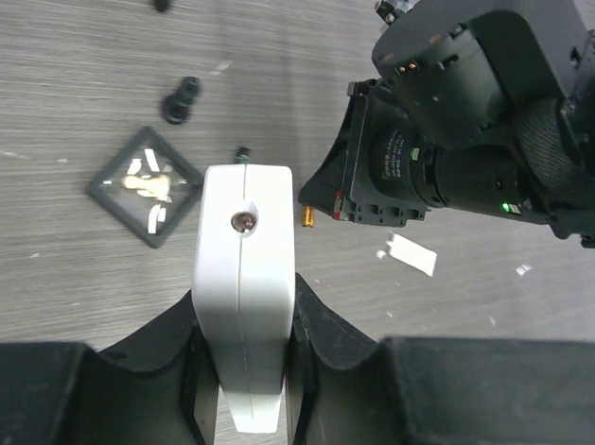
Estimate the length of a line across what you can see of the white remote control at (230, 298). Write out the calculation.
True size ~ 2.0 cm
Edges: (192, 298), (294, 298)
Size in pixels = 294 - 192 = 102 px
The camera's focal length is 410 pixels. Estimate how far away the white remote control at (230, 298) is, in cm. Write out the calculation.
Distance = focal length * true size / size in pixels = 410 * 2.0 / 102 = 8.0 cm
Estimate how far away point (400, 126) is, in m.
0.257
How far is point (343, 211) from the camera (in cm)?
28.2
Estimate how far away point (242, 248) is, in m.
0.082
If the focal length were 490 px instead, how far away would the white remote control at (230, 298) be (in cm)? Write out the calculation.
Distance = focal length * true size / size in pixels = 490 * 2.0 / 102 = 9.6 cm
